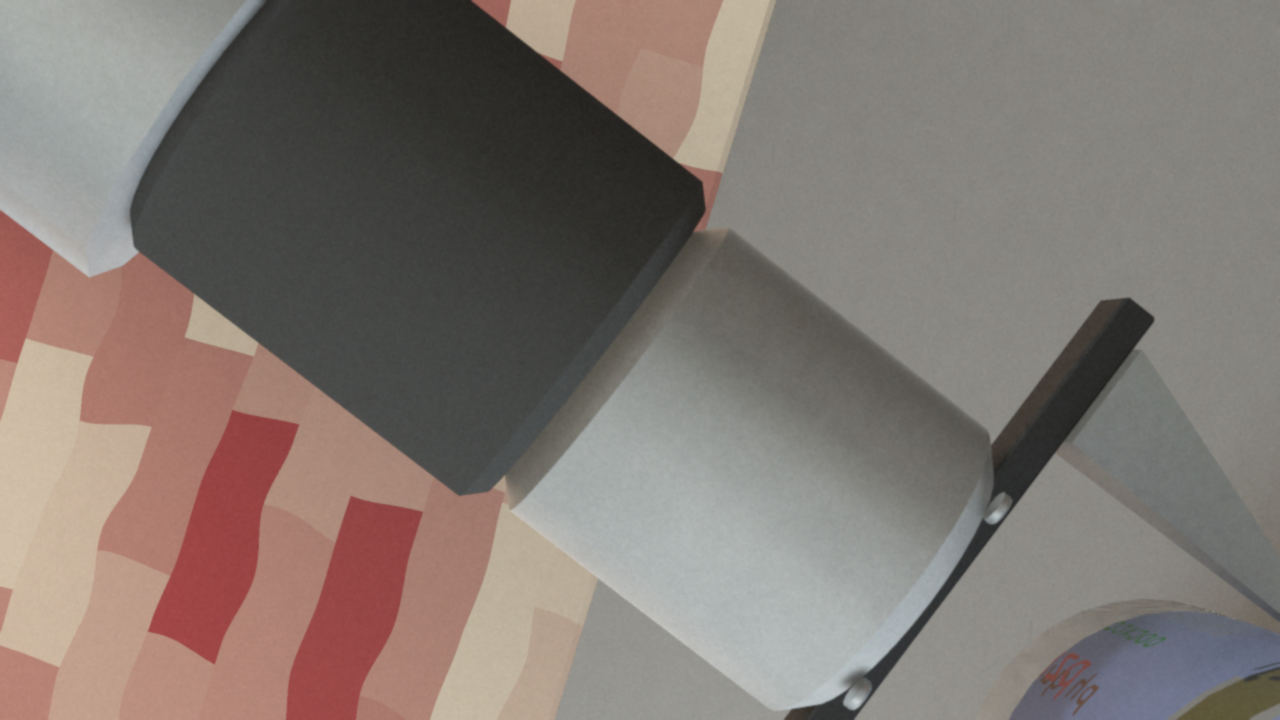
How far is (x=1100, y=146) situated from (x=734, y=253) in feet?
4.468

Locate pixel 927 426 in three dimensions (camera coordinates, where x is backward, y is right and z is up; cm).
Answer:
(-29.0, 4.2, -1.0)

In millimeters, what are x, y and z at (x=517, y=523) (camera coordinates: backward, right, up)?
(-644, -40, -53)

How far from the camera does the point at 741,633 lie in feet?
0.943

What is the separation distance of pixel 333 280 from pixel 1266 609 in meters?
0.156

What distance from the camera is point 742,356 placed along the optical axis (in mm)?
281

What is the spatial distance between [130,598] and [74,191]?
391mm

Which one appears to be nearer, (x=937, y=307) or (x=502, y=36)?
(x=502, y=36)

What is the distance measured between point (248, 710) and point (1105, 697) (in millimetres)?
399

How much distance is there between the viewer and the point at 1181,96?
159.9 cm

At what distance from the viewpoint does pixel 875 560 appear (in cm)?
28.0

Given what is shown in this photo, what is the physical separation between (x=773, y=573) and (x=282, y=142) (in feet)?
0.300

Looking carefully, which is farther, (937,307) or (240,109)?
(937,307)

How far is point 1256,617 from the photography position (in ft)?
5.147

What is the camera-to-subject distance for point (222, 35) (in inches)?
10.45

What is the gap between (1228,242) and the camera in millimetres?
1591

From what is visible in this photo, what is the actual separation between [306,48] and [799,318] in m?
0.080

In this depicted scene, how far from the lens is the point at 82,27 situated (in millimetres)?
262

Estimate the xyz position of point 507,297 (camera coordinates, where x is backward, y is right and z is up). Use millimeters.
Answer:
(-273, -18, 9)

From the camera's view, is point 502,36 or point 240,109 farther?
point 502,36

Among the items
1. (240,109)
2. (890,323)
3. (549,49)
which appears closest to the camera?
(240,109)

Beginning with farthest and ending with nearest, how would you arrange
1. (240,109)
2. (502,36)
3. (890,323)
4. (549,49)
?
1. (890,323)
2. (549,49)
3. (502,36)
4. (240,109)

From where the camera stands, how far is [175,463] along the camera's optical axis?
645mm
